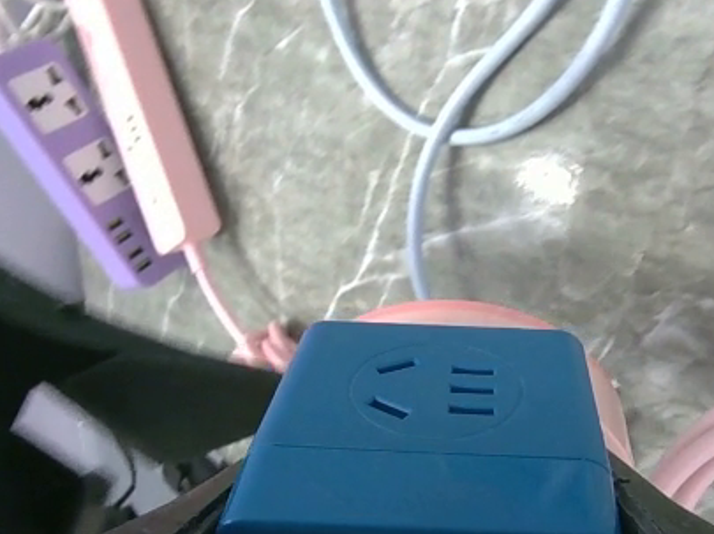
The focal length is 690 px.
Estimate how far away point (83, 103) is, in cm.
44.0
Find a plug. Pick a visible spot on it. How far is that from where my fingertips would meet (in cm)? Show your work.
Where the fingertips would meet: at (433, 454), depth: about 14.9 cm
Plug: at (30, 90), depth: about 41.7 cm
Ahead = object depth - fingertip depth = 41.7 - 14.9 = 26.8 cm
Right of the fingertips: about -25.5 cm
Down from the fingertips: about -18.8 cm
Total distance = sqrt(ahead^2 + right^2 + down^2) = sqrt(26.8^2 + (-25.5)^2 + (-18.8)^2) = 41.5 cm
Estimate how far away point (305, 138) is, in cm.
37.5
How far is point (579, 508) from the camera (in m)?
0.10
